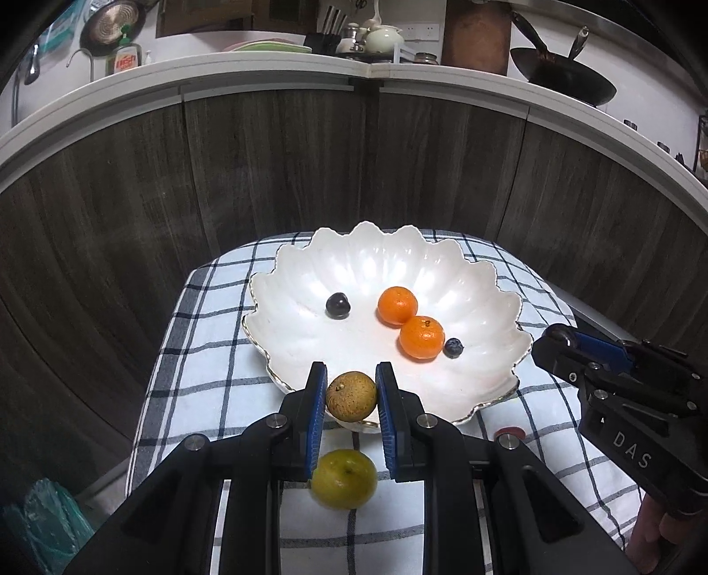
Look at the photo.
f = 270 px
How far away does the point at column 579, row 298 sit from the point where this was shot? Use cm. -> 43.8
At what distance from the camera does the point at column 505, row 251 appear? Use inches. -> 18.0
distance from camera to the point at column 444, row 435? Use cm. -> 6.8
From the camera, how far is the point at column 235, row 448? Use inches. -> 2.6
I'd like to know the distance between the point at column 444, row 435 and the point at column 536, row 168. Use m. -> 0.543
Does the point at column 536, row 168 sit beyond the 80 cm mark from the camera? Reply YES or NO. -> NO
